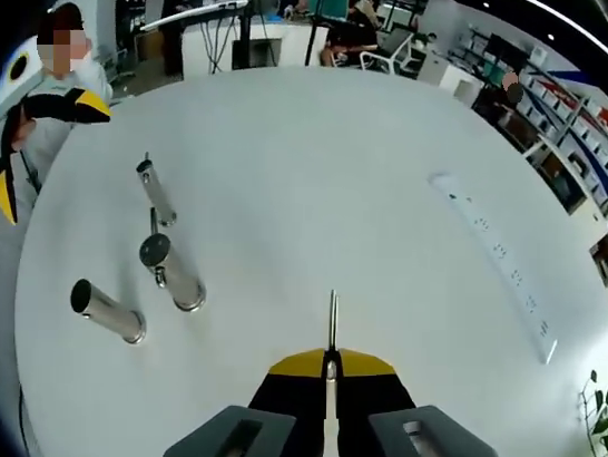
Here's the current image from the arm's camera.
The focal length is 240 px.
**Question:** What is the true 3D distance from the point at column 497, row 125 to the point at column 511, row 256 in metres? Return JSON.
**Answer:** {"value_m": 4.229}

**Question:** Is the point at column 258, row 120 at less than 0.2m from the camera? Return JSON.
**Answer:** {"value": false}

**Question:** how far between the point at column 484, row 390 and the point at column 190, row 390
[metres] Return JSON.
**Answer:** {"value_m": 0.240}

**Question:** From where this photo was taken, how far away is the point at column 177, row 425 in metres? Return JSON.
**Answer:** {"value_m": 0.098}

**Question:** In this image, is the point at column 456, row 343 over 0.4m away from the camera? Return JSON.
**Answer:** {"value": false}

**Question:** Which sits further from the lens, the point at column 484, row 390 or the point at column 497, row 125? Return JSON.
**Answer:** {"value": "point at column 497, row 125"}

**Question:** Who's farther from the camera here, the point at column 190, row 390 or the point at column 511, row 256? Return JSON.
**Answer:** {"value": "point at column 511, row 256"}

